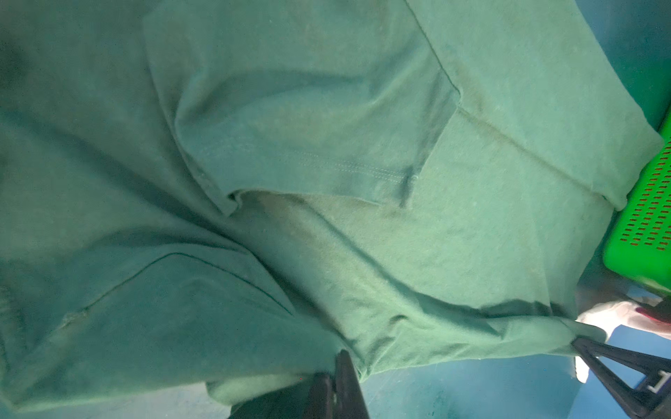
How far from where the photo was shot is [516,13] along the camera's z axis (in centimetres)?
19.1

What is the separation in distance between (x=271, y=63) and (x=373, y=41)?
0.224ft

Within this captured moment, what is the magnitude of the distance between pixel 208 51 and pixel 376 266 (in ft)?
0.561

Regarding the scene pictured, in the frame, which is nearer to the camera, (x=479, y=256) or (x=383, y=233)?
(x=383, y=233)

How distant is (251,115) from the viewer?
0.128 m

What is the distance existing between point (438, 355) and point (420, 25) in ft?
0.934

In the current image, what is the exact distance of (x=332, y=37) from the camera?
14.0 centimetres

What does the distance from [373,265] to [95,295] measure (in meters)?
0.170

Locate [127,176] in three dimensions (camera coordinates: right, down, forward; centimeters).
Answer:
(-10.7, -2.2, 12.3)

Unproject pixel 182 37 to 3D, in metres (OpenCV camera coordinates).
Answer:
(-0.072, -0.082, 0.113)

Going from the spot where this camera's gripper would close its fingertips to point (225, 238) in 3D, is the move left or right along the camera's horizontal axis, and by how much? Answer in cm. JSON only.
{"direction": "left", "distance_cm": 6.6}

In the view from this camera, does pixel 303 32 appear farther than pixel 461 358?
No

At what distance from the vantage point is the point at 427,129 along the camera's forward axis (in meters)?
0.180

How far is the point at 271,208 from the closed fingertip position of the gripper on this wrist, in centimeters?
9.2

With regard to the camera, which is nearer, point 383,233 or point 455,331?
point 383,233

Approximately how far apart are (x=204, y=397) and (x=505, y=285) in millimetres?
322

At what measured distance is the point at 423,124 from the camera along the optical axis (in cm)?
17.8

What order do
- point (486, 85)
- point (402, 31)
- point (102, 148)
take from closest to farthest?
point (102, 148), point (402, 31), point (486, 85)

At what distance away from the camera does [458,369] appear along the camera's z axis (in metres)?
0.291

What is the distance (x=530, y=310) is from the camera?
31.2cm

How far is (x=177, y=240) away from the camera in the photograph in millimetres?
137

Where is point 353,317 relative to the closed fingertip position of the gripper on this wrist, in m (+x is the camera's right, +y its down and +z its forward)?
(0.018, 0.026, 0.104)

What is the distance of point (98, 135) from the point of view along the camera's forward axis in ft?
0.375

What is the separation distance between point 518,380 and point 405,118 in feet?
1.421

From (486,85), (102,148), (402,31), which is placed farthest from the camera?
(486,85)

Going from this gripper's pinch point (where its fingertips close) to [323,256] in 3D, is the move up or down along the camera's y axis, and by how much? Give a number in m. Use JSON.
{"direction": "up", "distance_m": 0.025}

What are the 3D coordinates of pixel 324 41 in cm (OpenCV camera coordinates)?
(-0.5, -9.9, 13.9)
